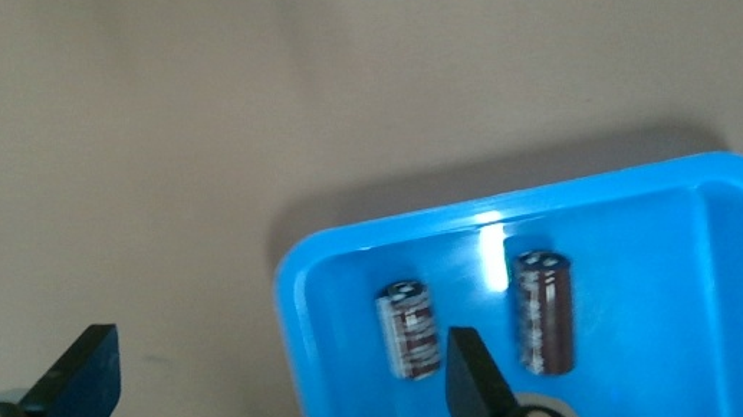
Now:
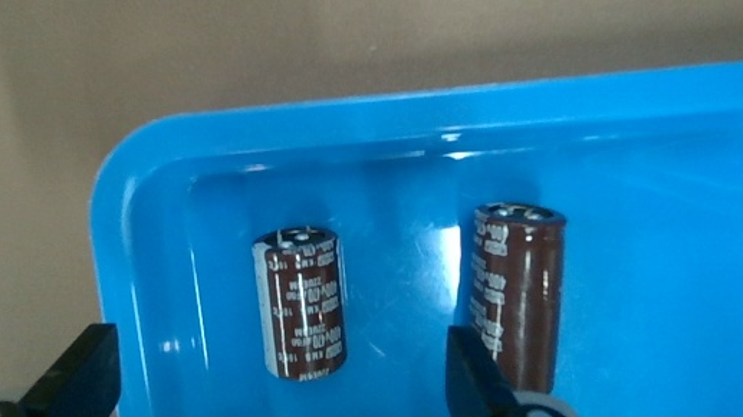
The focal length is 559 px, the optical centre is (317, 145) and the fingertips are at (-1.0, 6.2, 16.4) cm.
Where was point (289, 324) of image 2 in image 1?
[407, 346]
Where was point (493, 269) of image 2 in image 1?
[529, 299]
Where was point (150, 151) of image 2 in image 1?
[309, 254]
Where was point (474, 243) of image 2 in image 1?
[515, 283]
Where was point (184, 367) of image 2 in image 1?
[339, 379]
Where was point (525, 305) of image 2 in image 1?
[551, 318]
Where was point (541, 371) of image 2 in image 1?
[566, 358]
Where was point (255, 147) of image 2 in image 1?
[371, 244]
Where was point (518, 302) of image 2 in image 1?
[547, 317]
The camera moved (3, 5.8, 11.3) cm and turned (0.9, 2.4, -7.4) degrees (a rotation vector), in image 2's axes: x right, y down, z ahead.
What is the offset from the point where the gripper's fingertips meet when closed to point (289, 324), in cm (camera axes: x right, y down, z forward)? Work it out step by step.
Same point in image 1: (407, 346)
Lens distortion: small
Without the rotation = (407, 346) rotated by (-0.9, -2.4, 7.4) degrees = (356, 363)
Parallax in x = 356 - 289 = 67 px
Pixels from centre = 356 - 317 = 39 px
Depth = (focal length · move right - pixels from centre · move ahead) / parallax = (559 · 3 - 39 · 11.3) / 67 = (1677 - 440.7) / 67 = 1236.3 / 67 = 18.5 cm
Right of the camera = (x - centre x) · depth / focal length = (289 - 317) · 18.5 / 559 = -0.9 cm
Down from the camera = (y - centre y) · depth / focal length = (324 - 145) · 18.5 / 559 = 5.9 cm
Offset = (right, down, depth) - fingertips = (-0.9, 5.9, 18.5) - (-1.0, 6.2, 16.4) = (0.1, -0.3, 2.1) cm
Would the fingertips close on that exact spot? no
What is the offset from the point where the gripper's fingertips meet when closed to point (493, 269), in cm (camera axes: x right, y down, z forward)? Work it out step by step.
Same point in image 1: (529, 299)
Lens distortion: small
Without the rotation = (529, 299) rotated by (-0.9, -2.4, 7.4) degrees = (482, 331)
Parallax in y = 331 - 269 = 62 px
Pixels from centre = 331 - 145 = 186 px
Depth = (focal length · move down - pixels from centre · move ahead) / parallax = (559 · 5.8 - 186 · 11.3) / 62 = (3242.2 - 2101.8) / 62 = 1140.4 / 62 = 18.4 cm
Right of the camera = (x - centre x) · depth / focal length = (493 - 317) · 18.4 / 559 = 5.8 cm
Down from the camera = (y - centre y) · depth / focal length = (269 - 145) · 18.4 / 559 = 4.1 cm
Offset = (right, down, depth) - fingertips = (5.8, 4.1, 18.4) - (-1.0, 6.2, 16.4) = (6.8, -2.1, 2.0) cm
Would the fingertips close on that exact spot? no
